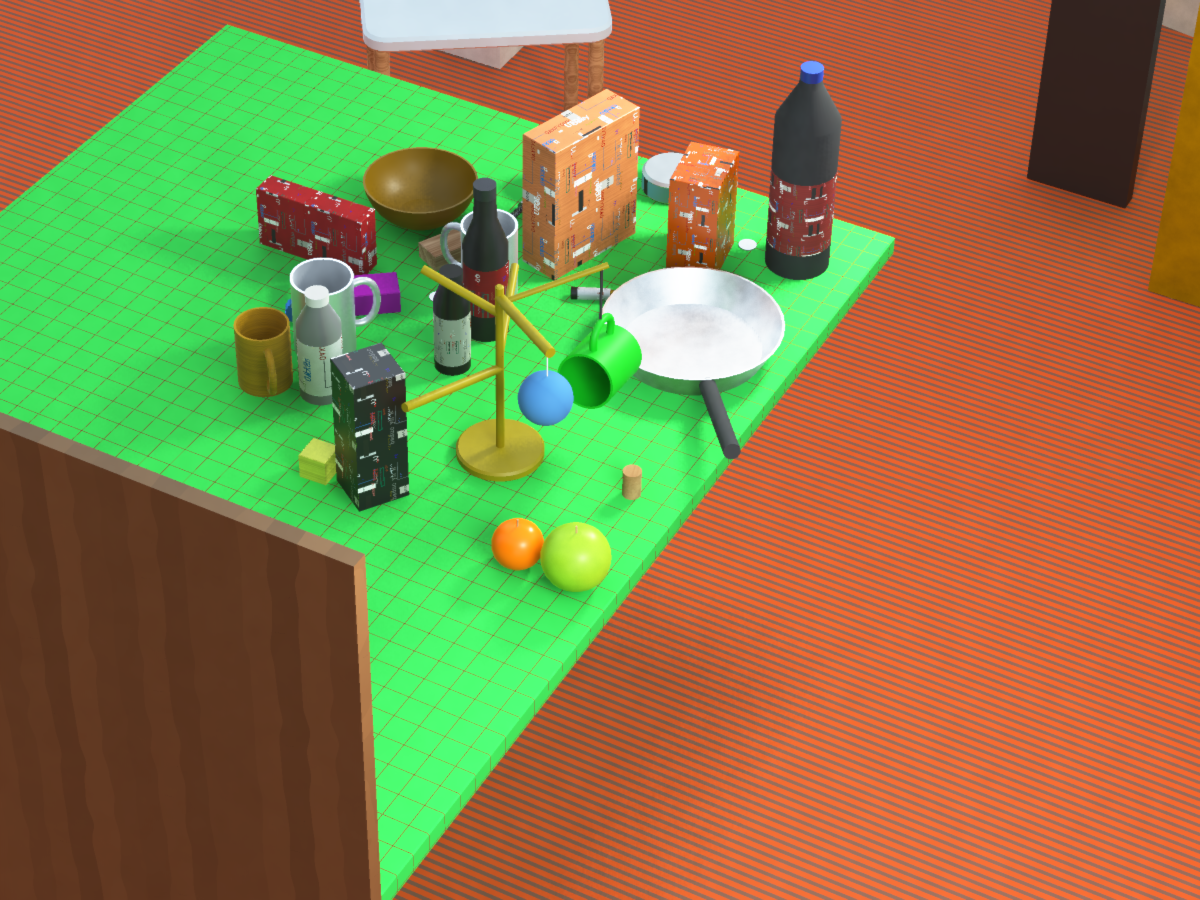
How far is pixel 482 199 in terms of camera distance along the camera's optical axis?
11.810 feet

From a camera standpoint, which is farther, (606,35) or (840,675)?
(606,35)

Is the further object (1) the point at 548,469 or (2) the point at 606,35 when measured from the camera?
(2) the point at 606,35

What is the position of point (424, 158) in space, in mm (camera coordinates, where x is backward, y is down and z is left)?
(-3970, -407, 245)

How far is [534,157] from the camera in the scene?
3736 millimetres

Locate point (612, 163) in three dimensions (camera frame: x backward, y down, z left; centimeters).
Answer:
(-380.1, -38.3, -1.7)

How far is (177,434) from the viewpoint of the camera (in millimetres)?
3576

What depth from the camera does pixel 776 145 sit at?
12.255ft

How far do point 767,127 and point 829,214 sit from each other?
181.6 centimetres

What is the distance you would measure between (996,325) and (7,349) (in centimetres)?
205.4

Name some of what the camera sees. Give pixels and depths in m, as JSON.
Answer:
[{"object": "cube", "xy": [318, 461], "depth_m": 3.486}, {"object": "marker", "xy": [589, 293], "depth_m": 3.791}]

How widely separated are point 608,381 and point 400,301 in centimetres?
37.2

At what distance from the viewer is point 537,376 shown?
131.73 inches

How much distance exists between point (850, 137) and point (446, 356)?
208.7cm

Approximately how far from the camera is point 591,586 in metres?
3.343

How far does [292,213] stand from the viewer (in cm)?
381.9

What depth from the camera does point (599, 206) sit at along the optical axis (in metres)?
3.826

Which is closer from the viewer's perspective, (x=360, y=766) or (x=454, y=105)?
(x=360, y=766)
